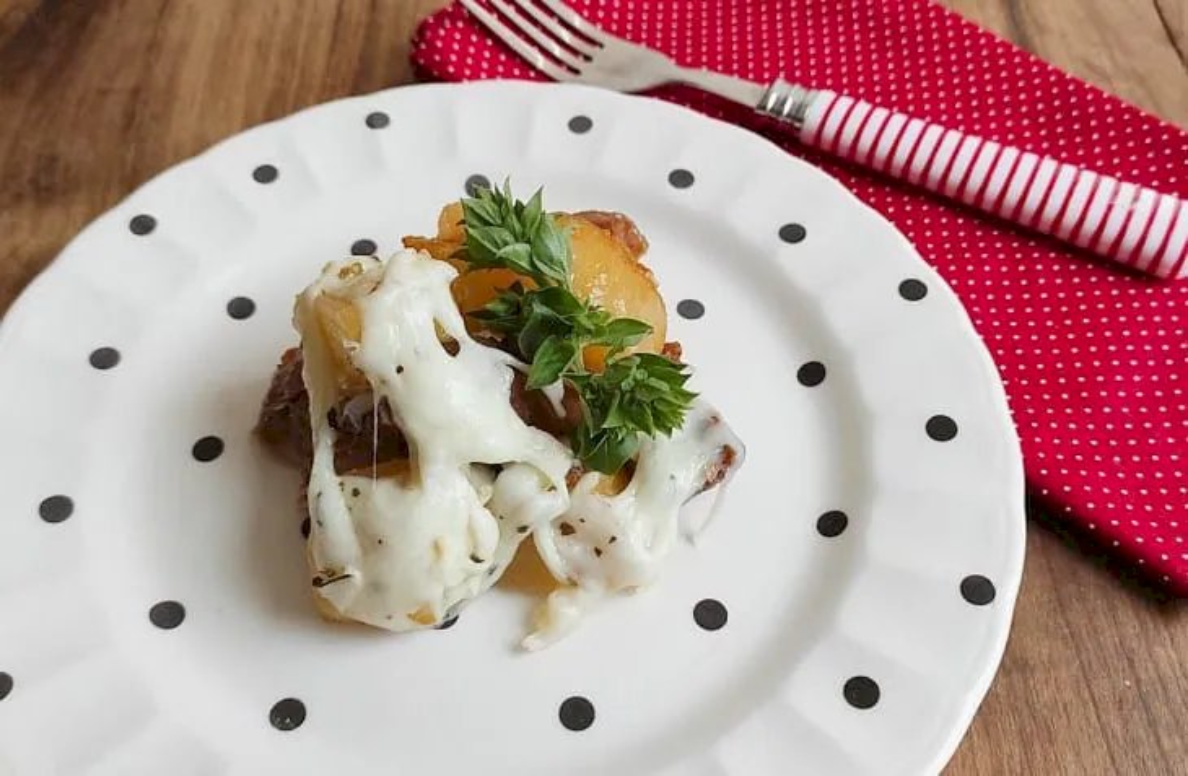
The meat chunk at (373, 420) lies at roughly 47.2 centimetres from the camera.
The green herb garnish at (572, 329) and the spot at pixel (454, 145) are 13.9 centimetres apart.
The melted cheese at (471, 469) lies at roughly 47.0 centimetres from the camera.
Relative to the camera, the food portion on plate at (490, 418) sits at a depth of 46.8 centimetres.
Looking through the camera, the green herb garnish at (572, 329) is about 46.9 centimetres away.
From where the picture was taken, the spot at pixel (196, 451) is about 51.6 centimetres away.
